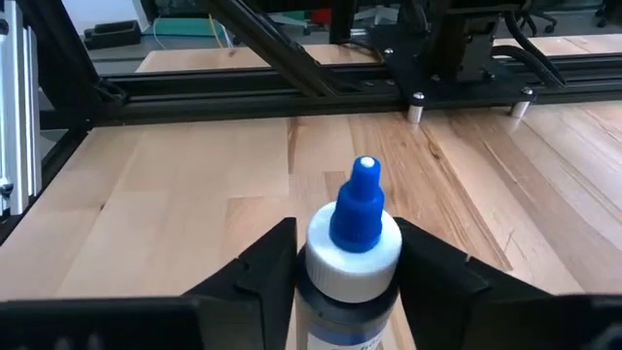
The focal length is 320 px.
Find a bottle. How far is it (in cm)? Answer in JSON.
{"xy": [348, 256], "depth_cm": 8.0}
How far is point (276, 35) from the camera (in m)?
0.257
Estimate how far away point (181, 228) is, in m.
0.209
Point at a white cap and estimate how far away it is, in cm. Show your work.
Pixel: (351, 276)
Endpoints: (306, 246), (397, 262)
Size in pixels = √((397 - 306)² + (262 - 246)²) = 92 px
True size ≈ 2.4 cm
Depth = focal length × true size / size in pixels = 320 × 2.4 / 92 = 8.3 cm
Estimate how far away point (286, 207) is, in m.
0.223
